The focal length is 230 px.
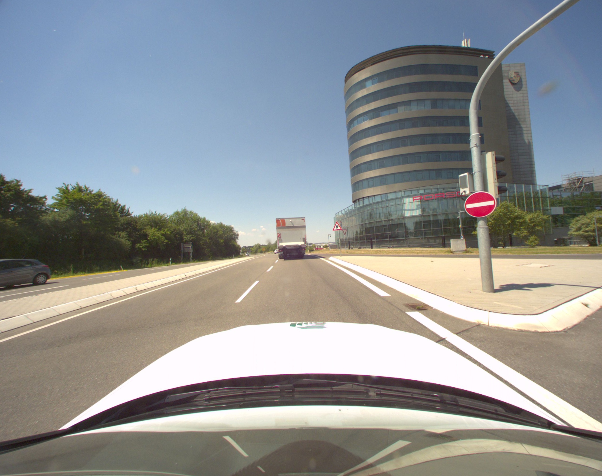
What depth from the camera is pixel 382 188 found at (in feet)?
151

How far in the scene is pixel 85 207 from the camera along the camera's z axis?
27.4 meters

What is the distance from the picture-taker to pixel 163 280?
9.47 m

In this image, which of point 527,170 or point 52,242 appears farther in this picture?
point 527,170

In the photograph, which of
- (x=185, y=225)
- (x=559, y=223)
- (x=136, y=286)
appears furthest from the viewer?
(x=559, y=223)

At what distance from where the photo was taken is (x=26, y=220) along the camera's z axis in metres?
24.8

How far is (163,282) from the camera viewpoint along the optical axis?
30.7 ft

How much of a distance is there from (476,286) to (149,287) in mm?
10622

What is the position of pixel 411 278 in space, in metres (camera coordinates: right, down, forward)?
(3.44, 1.33, 7.28)

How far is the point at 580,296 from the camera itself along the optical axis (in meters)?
4.75

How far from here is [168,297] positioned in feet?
21.8

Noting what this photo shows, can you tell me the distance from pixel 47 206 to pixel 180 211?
2705 centimetres

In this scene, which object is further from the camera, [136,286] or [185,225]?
[185,225]

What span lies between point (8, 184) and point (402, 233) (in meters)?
48.5

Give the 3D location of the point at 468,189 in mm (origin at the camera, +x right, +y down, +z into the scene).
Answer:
(24460, -6905, 33678)

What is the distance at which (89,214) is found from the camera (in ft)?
101

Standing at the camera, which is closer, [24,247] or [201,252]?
[24,247]

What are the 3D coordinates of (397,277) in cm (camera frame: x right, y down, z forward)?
(310, 133, 753)

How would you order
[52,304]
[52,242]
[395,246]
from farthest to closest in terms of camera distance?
1. [395,246]
2. [52,242]
3. [52,304]

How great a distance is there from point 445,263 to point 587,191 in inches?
2361

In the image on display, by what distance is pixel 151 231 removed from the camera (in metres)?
38.3

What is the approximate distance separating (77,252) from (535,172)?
84992 mm

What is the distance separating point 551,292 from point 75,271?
124 feet
